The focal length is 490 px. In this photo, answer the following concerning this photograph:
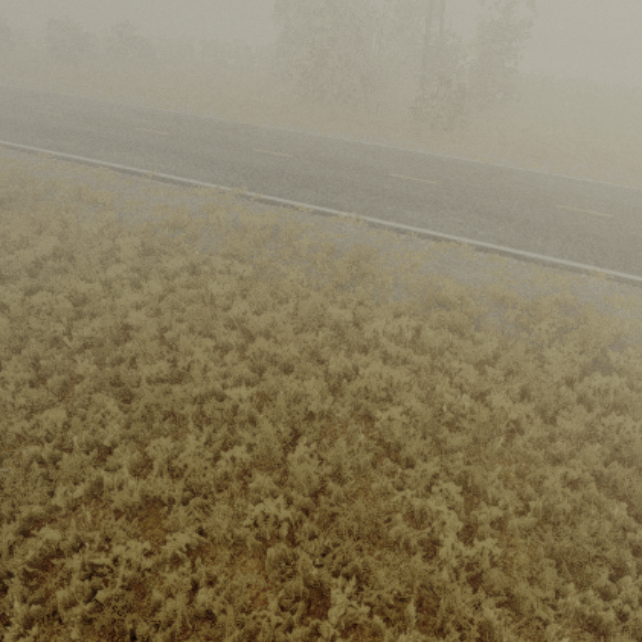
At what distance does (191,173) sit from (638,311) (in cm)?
1465

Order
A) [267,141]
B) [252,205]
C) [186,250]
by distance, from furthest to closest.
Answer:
[267,141] → [252,205] → [186,250]

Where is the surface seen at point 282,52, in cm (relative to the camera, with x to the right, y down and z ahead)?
(-221, -1643, 2927)

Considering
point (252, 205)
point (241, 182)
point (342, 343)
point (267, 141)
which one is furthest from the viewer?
point (267, 141)

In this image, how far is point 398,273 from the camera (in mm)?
12227

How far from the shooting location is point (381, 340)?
32.1 ft

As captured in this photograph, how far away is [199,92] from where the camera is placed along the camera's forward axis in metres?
28.4

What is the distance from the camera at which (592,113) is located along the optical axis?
2567 centimetres

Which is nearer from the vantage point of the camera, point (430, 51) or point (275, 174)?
point (275, 174)

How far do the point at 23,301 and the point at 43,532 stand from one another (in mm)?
5657

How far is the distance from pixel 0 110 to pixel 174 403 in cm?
2221

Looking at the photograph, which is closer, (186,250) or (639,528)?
(639,528)

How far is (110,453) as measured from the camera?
27.4 feet

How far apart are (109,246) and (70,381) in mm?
4650

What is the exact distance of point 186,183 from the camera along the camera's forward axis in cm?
1695

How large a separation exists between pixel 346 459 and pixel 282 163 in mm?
13449

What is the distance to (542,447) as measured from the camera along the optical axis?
802 cm

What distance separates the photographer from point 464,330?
401 inches

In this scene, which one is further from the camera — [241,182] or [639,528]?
[241,182]

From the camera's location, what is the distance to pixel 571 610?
19.3 feet

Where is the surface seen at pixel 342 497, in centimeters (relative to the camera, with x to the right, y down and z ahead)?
(36, 254, 727)

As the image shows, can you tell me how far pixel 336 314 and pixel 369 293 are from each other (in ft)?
4.65

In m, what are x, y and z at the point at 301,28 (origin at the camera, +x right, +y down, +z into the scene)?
(-1.05, -17.01, 27.57)
